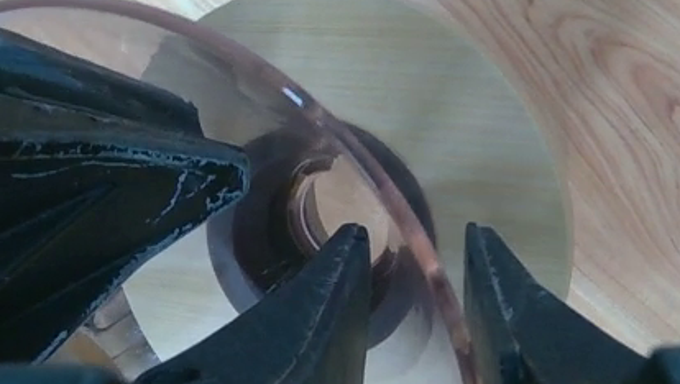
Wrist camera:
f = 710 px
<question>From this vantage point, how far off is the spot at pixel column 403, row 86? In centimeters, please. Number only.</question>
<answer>15.5</answer>
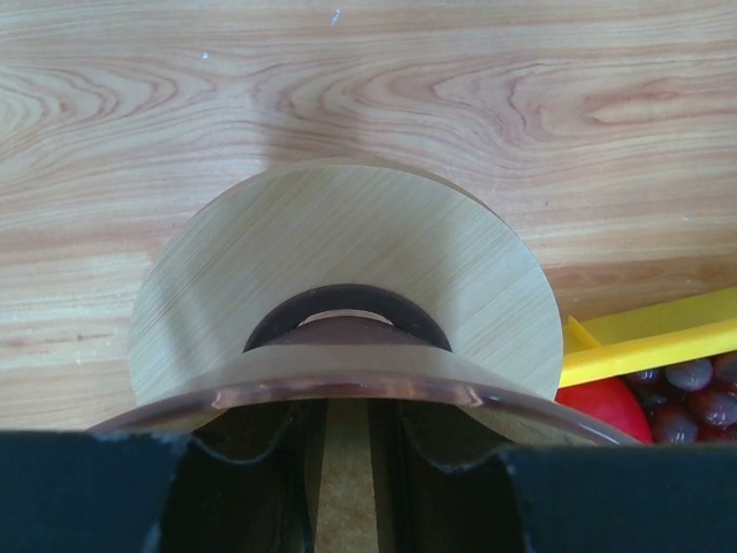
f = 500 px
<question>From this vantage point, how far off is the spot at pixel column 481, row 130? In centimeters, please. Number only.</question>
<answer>25.9</answer>
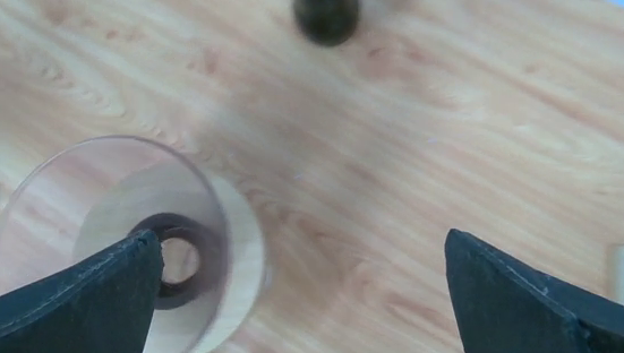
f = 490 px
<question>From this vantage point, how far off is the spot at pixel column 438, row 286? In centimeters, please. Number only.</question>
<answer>40.9</answer>
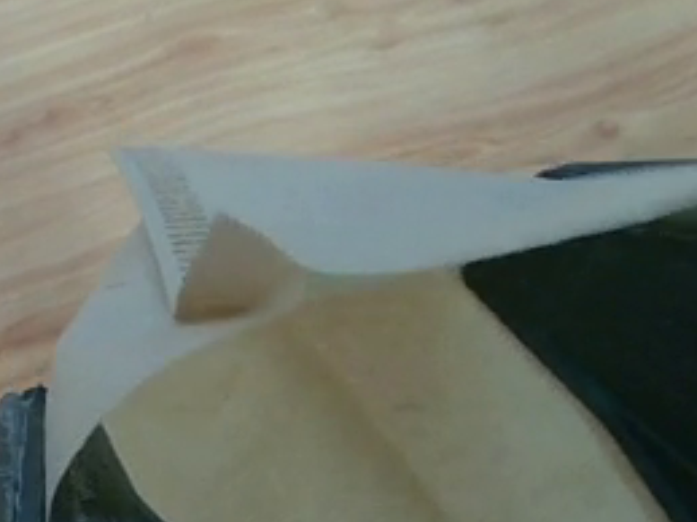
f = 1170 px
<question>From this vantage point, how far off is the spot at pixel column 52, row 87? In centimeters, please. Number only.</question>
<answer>43.3</answer>
